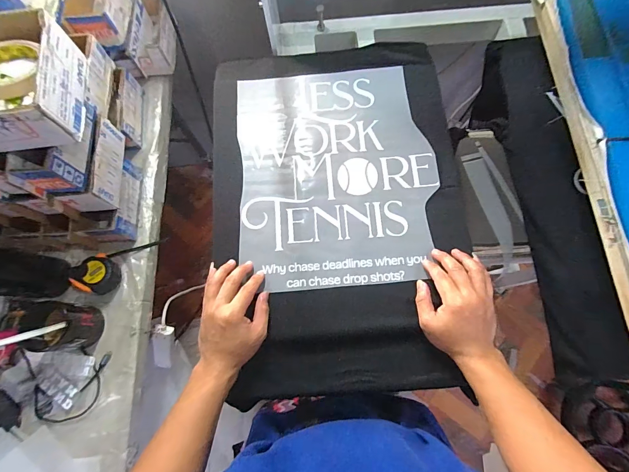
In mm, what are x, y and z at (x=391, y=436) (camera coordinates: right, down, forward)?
(91, 236, 385)

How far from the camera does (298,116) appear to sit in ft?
1.89

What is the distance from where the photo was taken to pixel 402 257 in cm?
50.2

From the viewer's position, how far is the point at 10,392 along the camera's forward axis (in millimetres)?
569

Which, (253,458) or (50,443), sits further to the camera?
(50,443)

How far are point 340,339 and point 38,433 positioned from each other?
533 millimetres

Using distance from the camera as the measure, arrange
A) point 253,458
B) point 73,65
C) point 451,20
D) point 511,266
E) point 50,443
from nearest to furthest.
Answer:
1. point 253,458
2. point 73,65
3. point 50,443
4. point 451,20
5. point 511,266

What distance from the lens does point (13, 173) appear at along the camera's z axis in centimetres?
45.3

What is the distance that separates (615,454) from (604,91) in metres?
1.37

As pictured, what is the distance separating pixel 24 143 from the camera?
1.443 feet

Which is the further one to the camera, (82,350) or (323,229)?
(82,350)

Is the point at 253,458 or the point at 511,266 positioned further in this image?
the point at 511,266

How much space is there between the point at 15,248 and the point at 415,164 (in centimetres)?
76.2

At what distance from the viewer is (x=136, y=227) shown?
2.209ft

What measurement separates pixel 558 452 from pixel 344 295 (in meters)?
0.29

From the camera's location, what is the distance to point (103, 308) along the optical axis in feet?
2.08

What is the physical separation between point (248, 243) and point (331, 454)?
30.7 cm

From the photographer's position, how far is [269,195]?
1.763ft

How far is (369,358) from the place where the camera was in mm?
486

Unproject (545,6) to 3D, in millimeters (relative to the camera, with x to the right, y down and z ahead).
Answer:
(353, -351, 500)

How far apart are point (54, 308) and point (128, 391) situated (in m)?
0.20

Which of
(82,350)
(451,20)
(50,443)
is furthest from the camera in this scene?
(451,20)

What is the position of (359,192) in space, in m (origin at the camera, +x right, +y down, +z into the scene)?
(0.073, -0.070, 0.533)
